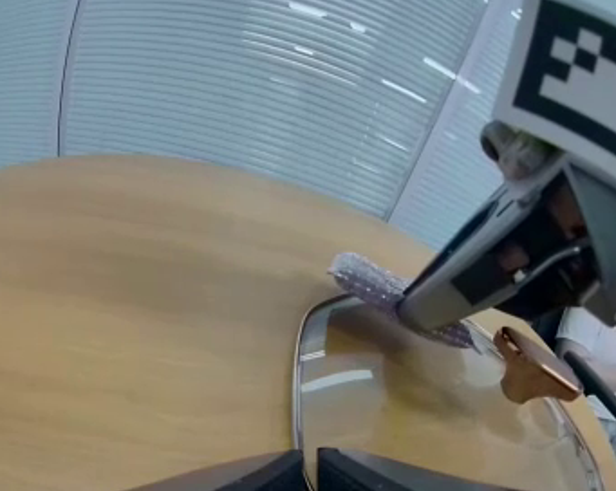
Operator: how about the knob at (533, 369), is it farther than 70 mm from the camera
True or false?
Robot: True
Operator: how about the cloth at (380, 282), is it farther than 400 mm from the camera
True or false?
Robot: False
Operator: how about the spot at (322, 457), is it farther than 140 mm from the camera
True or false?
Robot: False
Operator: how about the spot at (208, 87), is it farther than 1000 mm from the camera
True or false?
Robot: False
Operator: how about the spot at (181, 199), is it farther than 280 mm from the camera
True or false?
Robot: True
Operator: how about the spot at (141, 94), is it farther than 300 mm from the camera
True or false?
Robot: True
